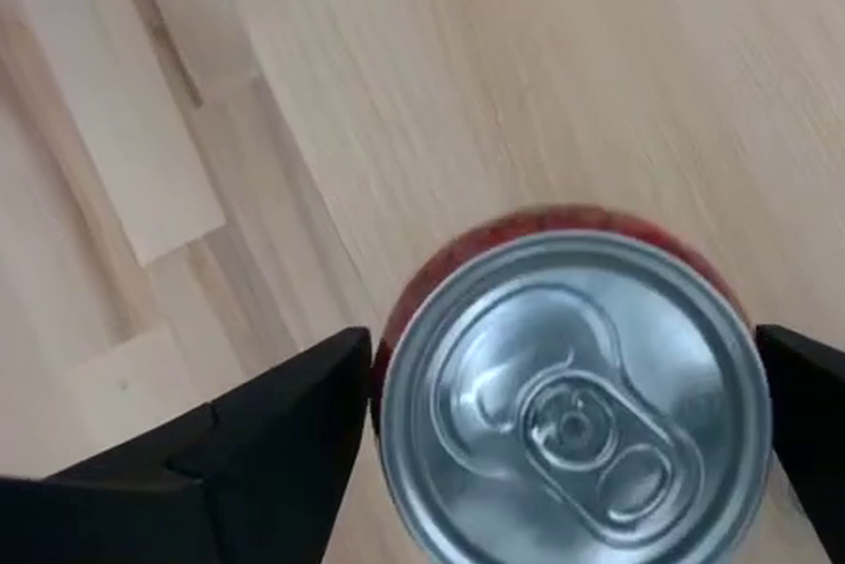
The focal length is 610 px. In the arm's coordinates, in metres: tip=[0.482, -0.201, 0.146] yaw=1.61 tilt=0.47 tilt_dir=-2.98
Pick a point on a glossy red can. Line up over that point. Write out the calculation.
Glossy red can: pixel (561, 400)
Going straight down, the gripper lands at: (568, 345)
Error right in the picture ~ -0.002 m
Error up in the picture ~ -0.006 m
Picture right, in the arm's axes = (cos(yaw), sin(yaw)) = (cos(1.61), sin(1.61)) = (-0.039, 0.999)
Picture up, in the arm's axes = (-sin(yaw), cos(yaw)) = (-0.999, -0.039)
Move = error right * picture right + error up * picture up = -0.002 * (-0.039, 0.999) + (-0.006) * (-0.999, -0.039) = (0.006, -0.002) m
New position = tip + move = (0.482, -0.201) + (0.006, -0.002) = (0.488, -0.203) m
Distance to move = sqrt(0.006**2 + (-0.002)**2) = 0.006 m
Lined up already (within 0.02 m)? 0.006 < 0.02, so yes
